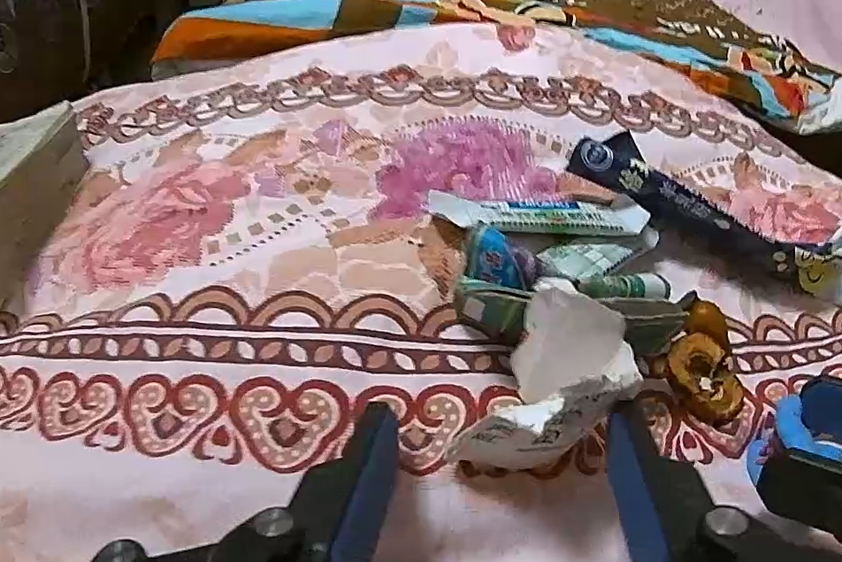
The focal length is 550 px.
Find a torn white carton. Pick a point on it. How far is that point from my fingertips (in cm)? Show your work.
Where the fingertips would meet: pixel (495, 425), depth ≈ 13.1 cm
Torn white carton: pixel (562, 400), depth ≈ 10.8 cm
Forward = object depth - fingertip depth = 10.8 - 13.1 = -2.3 cm
Right of the fingertips ≈ 1.3 cm
Down from the fingertips ≈ -1.1 cm
Distance = √(forward² + right² + down²) = √((-2.3)² + 1.3² + (-1.1)²) = 2.9 cm
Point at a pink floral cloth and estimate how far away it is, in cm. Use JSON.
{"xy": [248, 273], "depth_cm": 15.5}
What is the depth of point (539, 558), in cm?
11.5
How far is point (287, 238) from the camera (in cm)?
17.5
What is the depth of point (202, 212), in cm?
18.3
